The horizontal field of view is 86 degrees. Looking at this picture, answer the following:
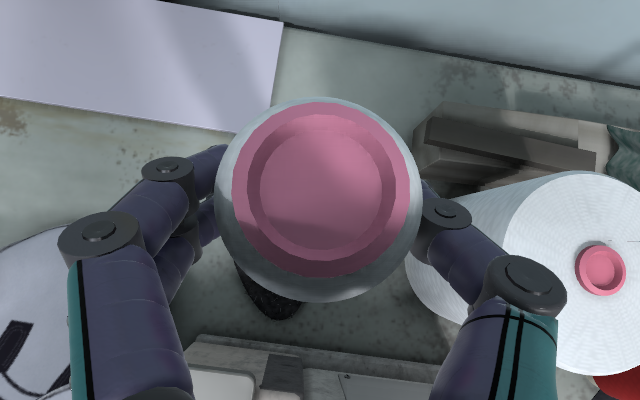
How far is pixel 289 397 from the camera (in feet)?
0.858

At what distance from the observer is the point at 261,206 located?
0.216 ft

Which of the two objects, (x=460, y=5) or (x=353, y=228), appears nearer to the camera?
(x=353, y=228)

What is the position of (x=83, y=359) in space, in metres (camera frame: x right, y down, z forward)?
(-0.027, 0.018, 0.040)

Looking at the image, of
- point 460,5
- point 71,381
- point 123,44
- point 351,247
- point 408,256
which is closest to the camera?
point 71,381

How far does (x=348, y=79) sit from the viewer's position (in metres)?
0.411

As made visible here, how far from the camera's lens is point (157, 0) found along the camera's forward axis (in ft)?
1.393

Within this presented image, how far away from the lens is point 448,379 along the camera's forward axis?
49 mm

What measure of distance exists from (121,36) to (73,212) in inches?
8.03

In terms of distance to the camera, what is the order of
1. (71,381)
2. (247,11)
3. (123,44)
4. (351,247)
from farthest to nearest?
(247,11) → (123,44) → (351,247) → (71,381)

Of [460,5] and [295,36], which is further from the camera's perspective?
[295,36]

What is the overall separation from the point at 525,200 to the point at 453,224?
155 millimetres

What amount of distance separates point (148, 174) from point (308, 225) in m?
0.035

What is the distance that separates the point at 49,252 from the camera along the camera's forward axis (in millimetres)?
338

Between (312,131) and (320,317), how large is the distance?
0.335 metres

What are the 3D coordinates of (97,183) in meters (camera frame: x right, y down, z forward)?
(-0.242, -0.018, 0.375)

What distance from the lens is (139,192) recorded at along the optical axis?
6.6 cm

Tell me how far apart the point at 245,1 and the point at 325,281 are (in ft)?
1.401

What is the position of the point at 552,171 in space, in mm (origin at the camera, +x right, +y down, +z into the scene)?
(217, -27, 321)

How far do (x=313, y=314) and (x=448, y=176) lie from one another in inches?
8.25

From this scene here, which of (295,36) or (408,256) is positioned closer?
(408,256)

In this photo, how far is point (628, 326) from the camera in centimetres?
19.6

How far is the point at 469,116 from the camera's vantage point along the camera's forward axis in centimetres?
32.4
